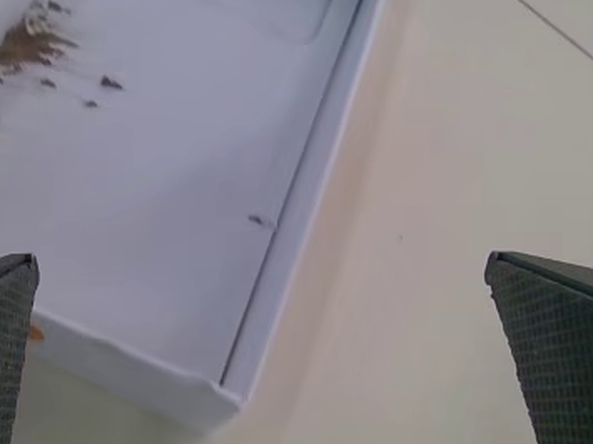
Input: Which is nearer to the camera, would you say: the surface at column 284, row 291 or the surface at column 294, row 82?
Output: the surface at column 284, row 291
Input: How far is the surface at column 221, row 312 from me, looking through this camera?
Output: roughly 0.172 m
Input: is the surface at column 318, row 329 further away than 0.12 m from cam
Reply YES or NO.
Output: YES
Input: Would you say the surface at column 506, row 306 sits under 0.18 m away from the camera? Reply YES or NO.
Output: YES
Input: how far away is the surface at column 52, row 217 from the camera in this shot
Output: roughly 0.166 m
Input: what is distance between the surface at column 52, row 217 and the surface at column 221, row 312
Output: roughly 0.051 m
Input: Depth to the surface at column 189, row 348, please.
Output: roughly 0.162 m
Input: Please estimate how far the surface at column 506, row 306 lies from the surface at column 284, row 291.
Output: roughly 0.081 m
